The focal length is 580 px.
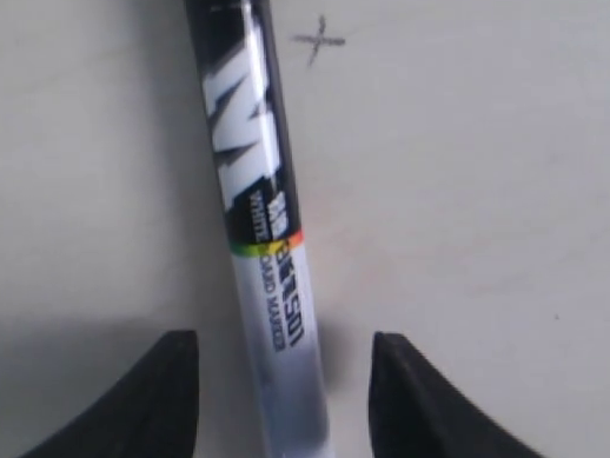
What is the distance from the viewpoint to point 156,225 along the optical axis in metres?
0.120

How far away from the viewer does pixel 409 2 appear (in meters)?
0.106

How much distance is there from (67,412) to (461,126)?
10.8 cm

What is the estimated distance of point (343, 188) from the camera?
11.8 cm

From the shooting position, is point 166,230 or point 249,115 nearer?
point 249,115

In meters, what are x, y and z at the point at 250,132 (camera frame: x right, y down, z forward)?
(-0.009, -0.017, 0.100)

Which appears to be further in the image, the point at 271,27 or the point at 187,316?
the point at 187,316

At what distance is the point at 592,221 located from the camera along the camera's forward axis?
121 mm

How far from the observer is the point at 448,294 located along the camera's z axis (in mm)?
126

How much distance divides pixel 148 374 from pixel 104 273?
0.037m

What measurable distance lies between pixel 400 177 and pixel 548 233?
0.109ft

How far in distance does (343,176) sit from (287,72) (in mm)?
23

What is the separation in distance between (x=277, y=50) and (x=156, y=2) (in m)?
0.024

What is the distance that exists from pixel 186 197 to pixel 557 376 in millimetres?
91

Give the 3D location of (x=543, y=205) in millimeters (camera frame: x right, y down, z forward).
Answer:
(48, -5, 120)

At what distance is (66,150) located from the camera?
0.373 feet

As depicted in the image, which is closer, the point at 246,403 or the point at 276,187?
the point at 276,187

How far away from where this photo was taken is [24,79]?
10.9 cm

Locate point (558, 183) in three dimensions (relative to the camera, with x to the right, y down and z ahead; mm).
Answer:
(51, -9, 118)

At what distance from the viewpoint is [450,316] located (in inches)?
5.05

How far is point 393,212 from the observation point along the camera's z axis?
12.0 centimetres
